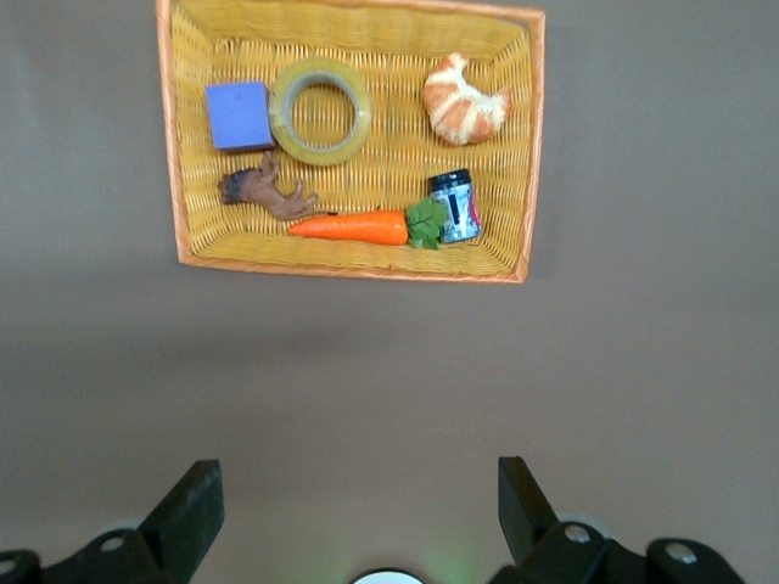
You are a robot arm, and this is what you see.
Prompt: For alignment with the gripper, which side of the frame should the brown toy animal be shifted toward?
Response: Right

Prompt: To be placed on the tape, does the small jar have to go down or up in the frame?
Response: Up

Prompt: Answer right or left: which side of the croissant is the gripper on in the image?
Response: Left

Prompt: For the brown toy animal to end up at the carrot, does it shift right or left?
Response: Right

Prompt: State whether the croissant lies to the right or left of the tape as seen in the image.
Response: Right

Prompt: Would the gripper's fingertips be past the tape after a 29 cm push forward?
Response: No

Prompt: To bring the tape to the small jar, is the motion to the right or to the left in the image?
Response: Right

